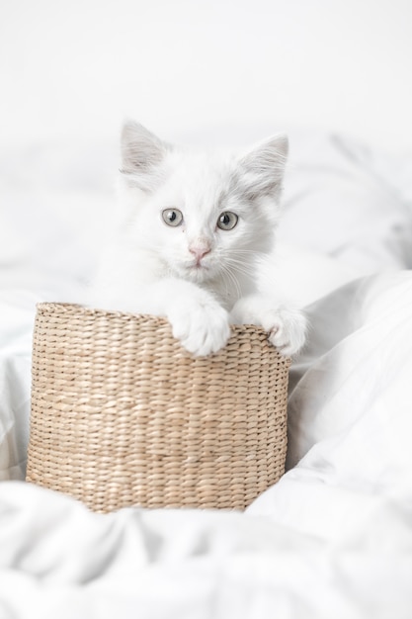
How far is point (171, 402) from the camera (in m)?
0.64
